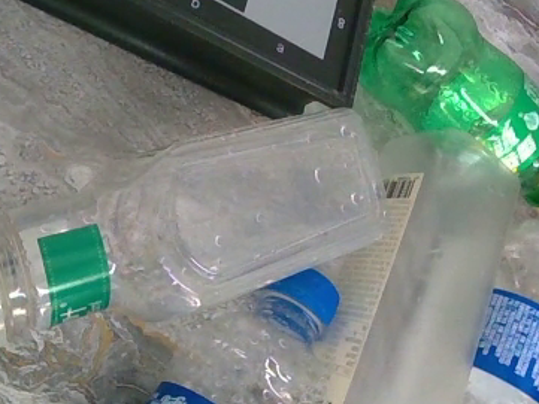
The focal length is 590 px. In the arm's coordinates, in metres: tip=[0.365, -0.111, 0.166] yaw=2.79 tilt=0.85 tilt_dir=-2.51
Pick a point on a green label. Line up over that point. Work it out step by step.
Green label: pixel (75, 254)
Spot straight below the gripper: (82, 318)
Gap right in the picture ≈ -0.005 m
Gap up in the picture ≈ 0.019 m
Picture right, in the arm's axes = (cos(yaw), sin(yaw)) = (cos(2.79), sin(2.79)) = (-0.939, 0.344)
Picture up, in the arm's axes = (-sin(yaw), cos(yaw)) = (-0.344, -0.939)
Move = gap right * picture right + gap up * picture up = -0.005 * (-0.939, 0.344) + 0.019 * (-0.344, -0.939) = (-0.002, -0.020) m
Goal = tip + move = (0.365, -0.111) + (-0.002, -0.020) = (0.363, -0.131) m
Length of the move = sqrt((-0.002)^2 + (-0.020)^2) = 0.02010 m
Lined up before moving (within 0.02 m)? 0.02010 >= 0.02, so no
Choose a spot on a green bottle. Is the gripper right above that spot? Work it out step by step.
Green bottle: pixel (433, 70)
Spot straight below the gripper: (82, 318)
Gap right in the picture ≈ 0.152 m
Gap up in the picture ≈ 0.107 m
Picture right, in the arm's axes = (cos(yaw), sin(yaw)) = (cos(2.79), sin(2.79)) = (-0.939, 0.344)
Picture up, in the arm's axes = (-sin(yaw), cos(yaw)) = (-0.344, -0.939)
Move = gap right * picture right + gap up * picture up = 0.152 * (-0.939, 0.344) + 0.107 * (-0.344, -0.939) = (-0.180, -0.048) m
Goal = tip + move = (0.365, -0.111) + (-0.180, -0.048) = (0.185, -0.159) m
Length of the move = sqrt((-0.180)^2 + (-0.048)^2) = 0.186 m
Lined up (within 0.02 m)? 0.186 >= 0.02, so no
